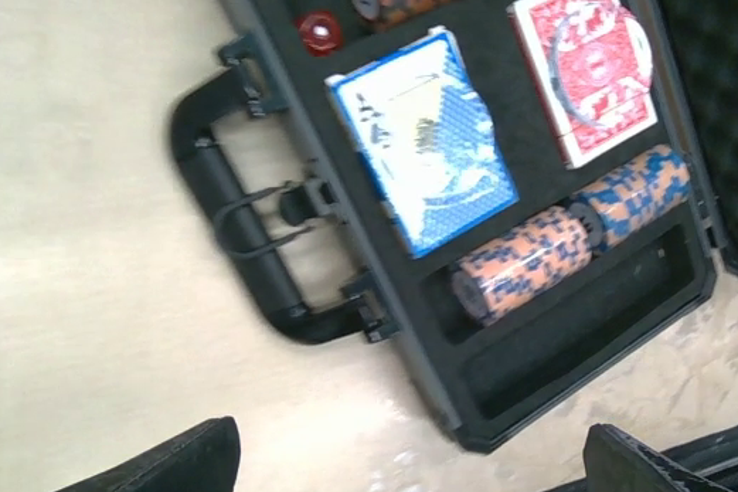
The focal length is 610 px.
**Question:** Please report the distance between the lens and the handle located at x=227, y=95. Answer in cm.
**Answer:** 27.9 cm

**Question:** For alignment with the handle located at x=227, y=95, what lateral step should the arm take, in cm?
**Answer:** left: 9.1 cm

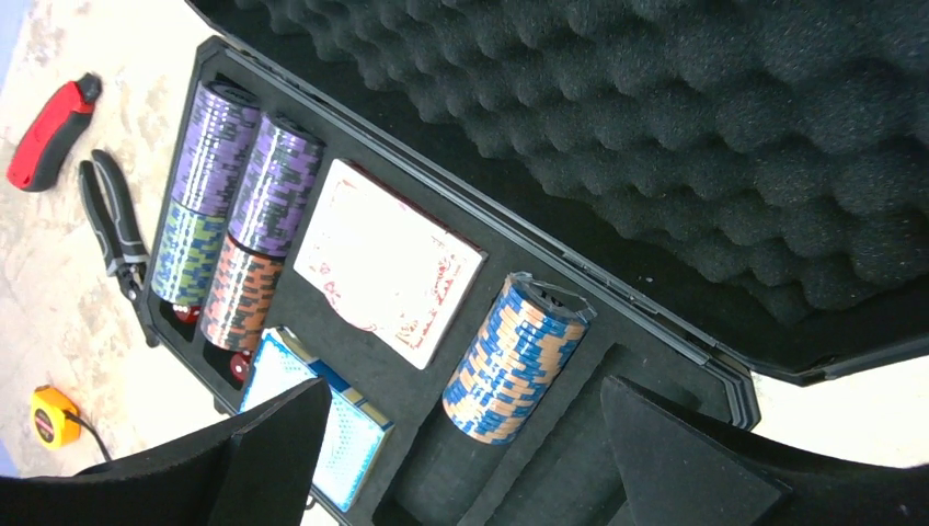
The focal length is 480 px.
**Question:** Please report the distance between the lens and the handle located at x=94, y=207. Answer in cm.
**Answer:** 42.0 cm

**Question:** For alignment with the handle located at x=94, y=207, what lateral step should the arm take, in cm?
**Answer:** left: 33.2 cm

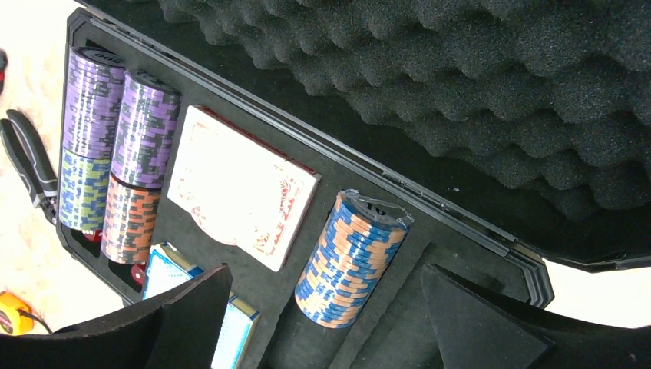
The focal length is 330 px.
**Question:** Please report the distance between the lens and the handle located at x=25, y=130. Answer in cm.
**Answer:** 35.6 cm

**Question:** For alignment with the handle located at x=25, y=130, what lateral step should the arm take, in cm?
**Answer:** left: 32.5 cm

